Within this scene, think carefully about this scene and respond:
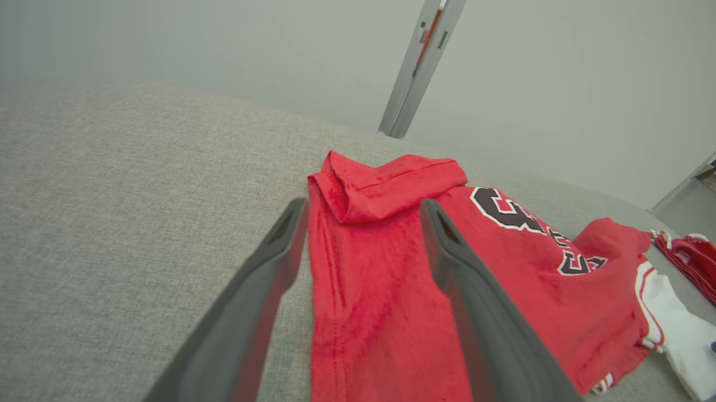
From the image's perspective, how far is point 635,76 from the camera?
2.092 feet

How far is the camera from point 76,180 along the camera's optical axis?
0.19 m

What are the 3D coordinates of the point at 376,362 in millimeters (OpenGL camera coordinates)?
(9, -82, -141)

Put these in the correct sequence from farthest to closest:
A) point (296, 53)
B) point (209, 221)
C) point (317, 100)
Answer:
1. point (317, 100)
2. point (296, 53)
3. point (209, 221)

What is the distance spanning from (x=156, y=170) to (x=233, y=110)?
0.462 feet

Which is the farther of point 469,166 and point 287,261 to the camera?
point 469,166

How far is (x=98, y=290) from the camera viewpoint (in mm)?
144

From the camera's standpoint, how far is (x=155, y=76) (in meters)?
0.60

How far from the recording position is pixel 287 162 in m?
0.27

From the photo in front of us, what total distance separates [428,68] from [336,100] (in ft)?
0.73

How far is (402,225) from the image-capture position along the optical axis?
0.22 m

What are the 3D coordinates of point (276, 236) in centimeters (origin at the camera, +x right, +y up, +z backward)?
(-2.5, -1.1, -8.6)

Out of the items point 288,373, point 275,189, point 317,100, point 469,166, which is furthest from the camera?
point 317,100

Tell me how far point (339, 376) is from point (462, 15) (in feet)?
2.18

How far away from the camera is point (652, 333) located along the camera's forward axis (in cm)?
21.0

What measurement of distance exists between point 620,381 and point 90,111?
1.675 feet

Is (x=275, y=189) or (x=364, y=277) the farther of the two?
(x=275, y=189)

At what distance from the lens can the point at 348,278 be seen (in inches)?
7.02

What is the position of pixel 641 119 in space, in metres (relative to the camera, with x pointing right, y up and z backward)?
(0.772, 0.222, -0.711)

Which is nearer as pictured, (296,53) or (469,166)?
(469,166)

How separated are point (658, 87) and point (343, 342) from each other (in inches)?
39.19

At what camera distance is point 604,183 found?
85.0cm

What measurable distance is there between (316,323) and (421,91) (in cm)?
61.8
